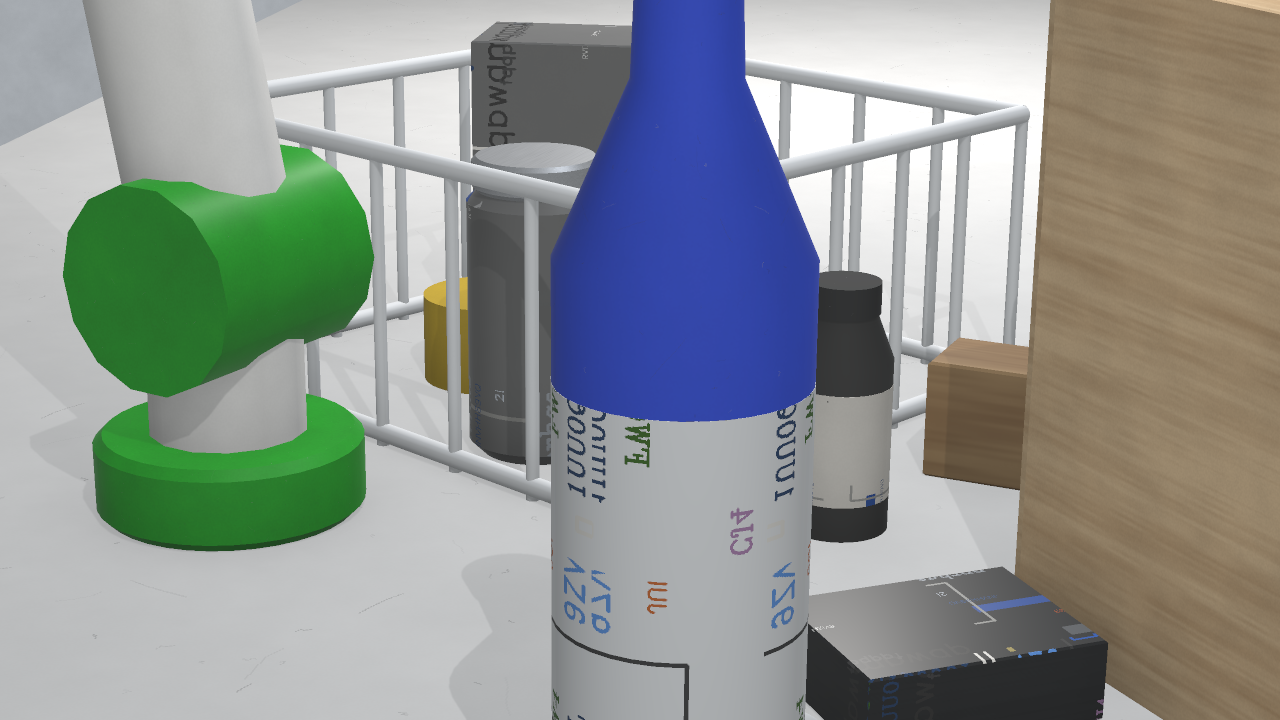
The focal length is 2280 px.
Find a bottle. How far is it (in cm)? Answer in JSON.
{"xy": [851, 410], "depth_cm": 91.8}
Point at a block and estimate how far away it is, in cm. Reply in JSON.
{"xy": [976, 413], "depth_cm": 99.3}
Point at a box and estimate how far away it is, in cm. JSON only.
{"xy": [951, 653], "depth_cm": 76.3}
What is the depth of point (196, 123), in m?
0.896
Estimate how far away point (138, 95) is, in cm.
89.5
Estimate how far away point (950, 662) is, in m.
0.756
